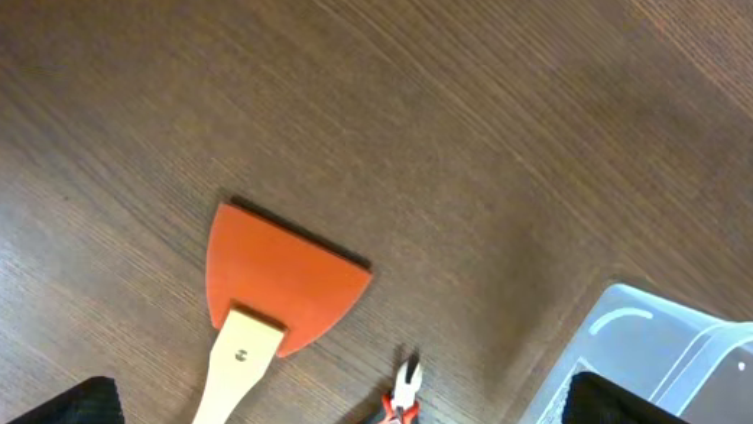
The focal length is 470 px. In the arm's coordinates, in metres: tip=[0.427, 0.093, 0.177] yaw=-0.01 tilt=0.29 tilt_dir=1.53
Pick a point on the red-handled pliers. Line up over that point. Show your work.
Red-handled pliers: pixel (398, 408)
Spot straight below the gripper: (343, 238)
Offset right in the picture: about 0.035 m
Offset up in the picture: about -0.109 m
Picture right, in the arm's axes = (cos(yaw), sin(yaw)) = (cos(-0.01), sin(-0.01)) = (1.000, -0.010)
Picture up, in the arm's axes = (-sin(yaw), cos(yaw)) = (0.010, 1.000)
Move = offset right * picture right + offset up * picture up = 0.035 * (1.000, -0.010) + (-0.109) * (0.010, 1.000) = (0.034, -0.109) m
Target = tip + move = (0.427, 0.093) + (0.034, -0.109) = (0.461, -0.016) m
Distance to move = sqrt(0.034^2 + (-0.109)^2) = 0.114 m
Lined up to begin with (within 0.02 m)? 0.114 >= 0.02, so no
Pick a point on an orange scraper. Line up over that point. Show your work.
Orange scraper: pixel (285, 285)
Spot straight below the gripper: (343, 238)
Offset right in the picture: about -0.034 m
Offset up in the picture: about -0.027 m
Picture right, in the arm's axes = (cos(yaw), sin(yaw)) = (cos(-0.01), sin(-0.01)) = (1.000, -0.010)
Picture up, in the arm's axes = (-sin(yaw), cos(yaw)) = (0.010, 1.000)
Move = offset right * picture right + offset up * picture up = -0.034 * (1.000, -0.010) + (-0.027) * (0.010, 1.000) = (-0.034, -0.027) m
Target = tip + move = (0.427, 0.093) + (-0.034, -0.027) = (0.393, 0.066) m
Distance to move = sqrt((-0.034)^2 + (-0.027)^2) = 0.043 m
Lined up to begin with (within 0.02 m)? 0.043 >= 0.02, so no
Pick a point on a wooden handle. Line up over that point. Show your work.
Wooden handle: pixel (247, 342)
Spot straight below the gripper: (343, 238)
Offset right in the picture: about -0.055 m
Offset up in the picture: about -0.060 m
Picture right, in the arm's axes = (cos(yaw), sin(yaw)) = (cos(-0.01), sin(-0.01)) = (1.000, -0.010)
Picture up, in the arm's axes = (-sin(yaw), cos(yaw)) = (0.010, 1.000)
Move = offset right * picture right + offset up * picture up = -0.055 * (1.000, -0.010) + (-0.060) * (0.010, 1.000) = (-0.056, -0.059) m
Target = tip + move = (0.427, 0.093) + (-0.056, -0.059) = (0.371, 0.034) m
Distance to move = sqrt((-0.056)^2 + (-0.059)^2) = 0.081 m
Lined up to begin with (within 0.02 m)? 0.081 >= 0.02, so no
